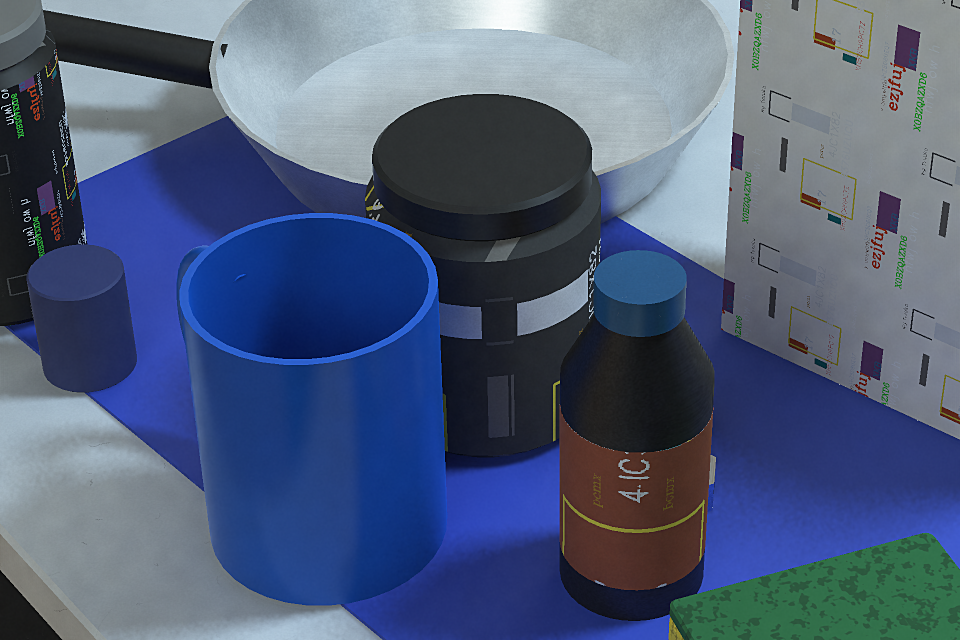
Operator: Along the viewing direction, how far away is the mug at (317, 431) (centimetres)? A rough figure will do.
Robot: about 71 centimetres
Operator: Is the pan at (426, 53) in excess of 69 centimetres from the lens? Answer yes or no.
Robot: yes
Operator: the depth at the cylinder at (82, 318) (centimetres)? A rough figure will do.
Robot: about 84 centimetres
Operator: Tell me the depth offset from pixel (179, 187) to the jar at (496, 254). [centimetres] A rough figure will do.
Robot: about -22 centimetres
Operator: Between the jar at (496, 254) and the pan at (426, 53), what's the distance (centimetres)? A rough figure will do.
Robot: about 32 centimetres
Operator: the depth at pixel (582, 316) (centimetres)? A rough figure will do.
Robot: about 80 centimetres
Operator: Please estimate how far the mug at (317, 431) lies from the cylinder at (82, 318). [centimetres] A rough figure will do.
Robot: about 17 centimetres
